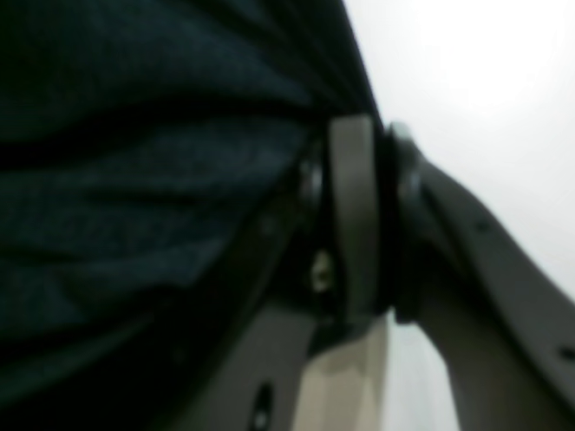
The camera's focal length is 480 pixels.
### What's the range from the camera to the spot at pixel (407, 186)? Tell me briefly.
It's roughly 3.5 inches from the lens.

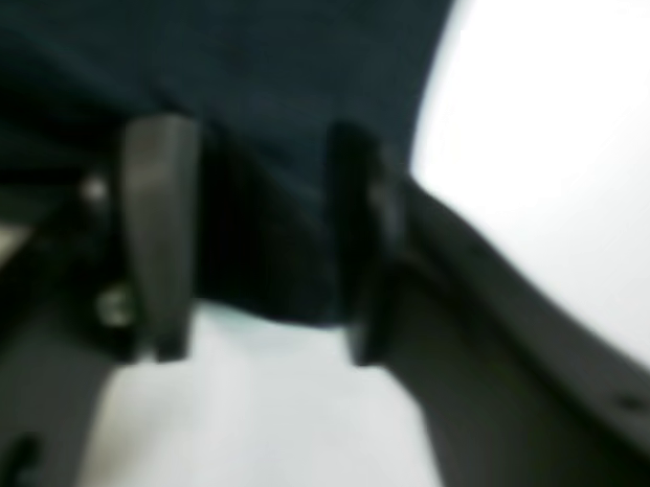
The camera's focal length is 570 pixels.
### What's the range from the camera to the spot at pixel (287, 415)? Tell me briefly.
It's roughly 6.3 inches from the lens.

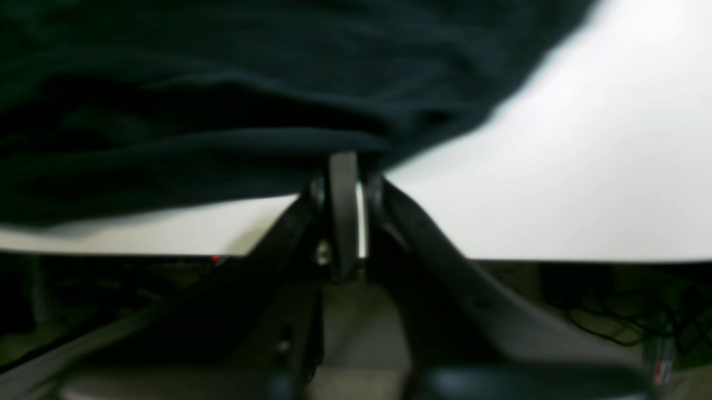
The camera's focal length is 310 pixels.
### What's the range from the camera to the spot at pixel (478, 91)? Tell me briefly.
It's roughly 6.0 inches from the lens.

